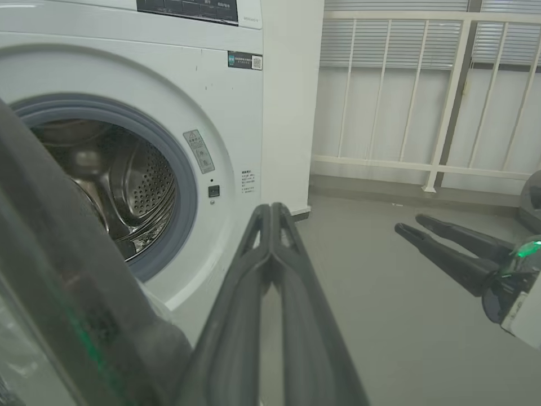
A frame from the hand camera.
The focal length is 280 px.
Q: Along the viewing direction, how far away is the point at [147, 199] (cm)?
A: 85.8
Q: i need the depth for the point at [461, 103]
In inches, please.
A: 60.5
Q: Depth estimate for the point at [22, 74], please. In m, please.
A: 0.340
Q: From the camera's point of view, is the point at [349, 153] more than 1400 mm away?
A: Yes
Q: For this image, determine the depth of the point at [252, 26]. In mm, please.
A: 456
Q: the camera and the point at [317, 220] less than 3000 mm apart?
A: Yes
